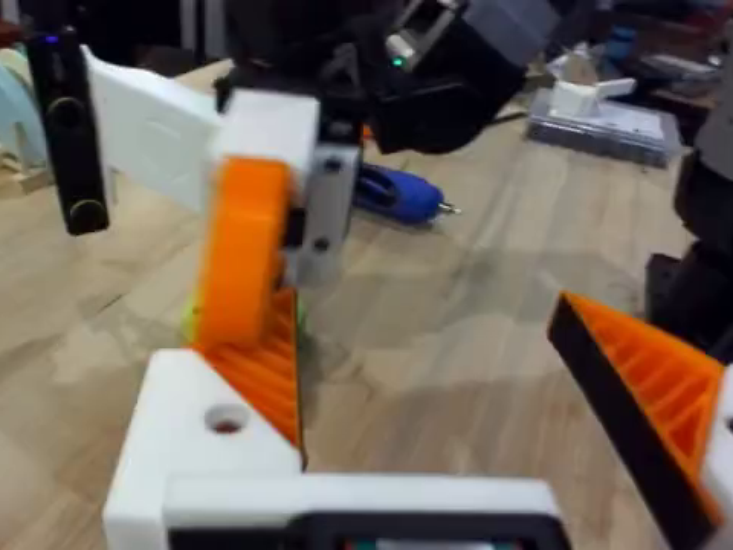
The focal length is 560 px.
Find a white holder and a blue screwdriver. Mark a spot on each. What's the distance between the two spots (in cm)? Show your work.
White holder: at (9, 158), depth ≈ 59.5 cm
Blue screwdriver: at (402, 193), depth ≈ 54.9 cm
Difference in the image plane ≈ 41.4 cm
Depth difference = 59.5 - 54.9 = 4.6 cm
Total distance = √(difference in the image plane² + depth difference²) = √(41.4² + 4.6²) = 41.7 cm
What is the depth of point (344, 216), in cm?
24.3
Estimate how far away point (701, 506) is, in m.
0.13
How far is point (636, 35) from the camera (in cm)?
138.0
